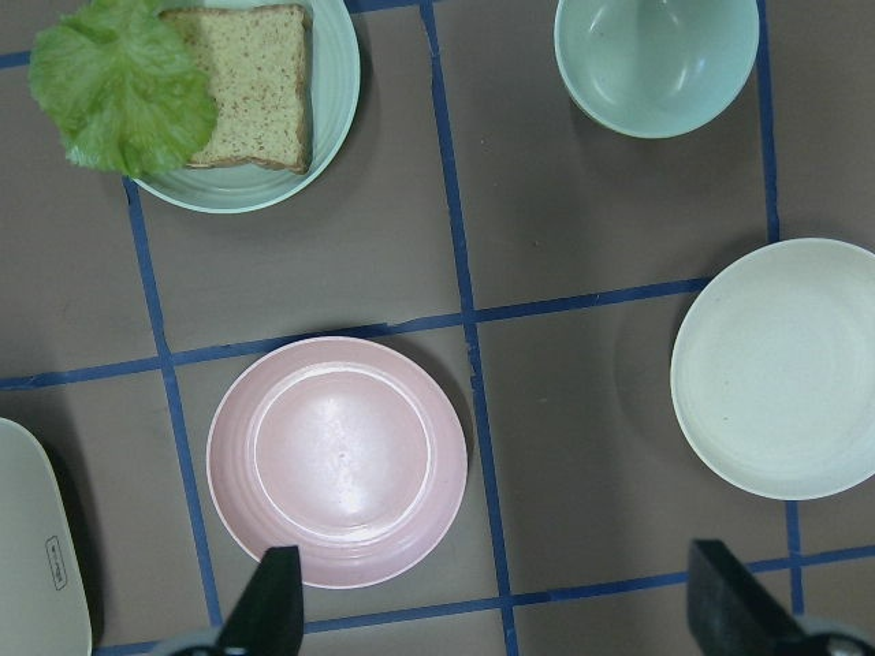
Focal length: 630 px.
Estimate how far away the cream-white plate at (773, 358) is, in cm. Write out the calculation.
Real span ≈ 19.8 cm
Edge pixels: (772, 245), (772, 496)
Span in the image = 496 − 245 = 251 px
Distance from the camera = focal length × real span ÷ span in the image = 630 × 19.8 ÷ 251 = 49.7 cm
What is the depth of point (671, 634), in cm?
53.6
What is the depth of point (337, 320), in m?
0.505
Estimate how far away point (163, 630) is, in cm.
53.6
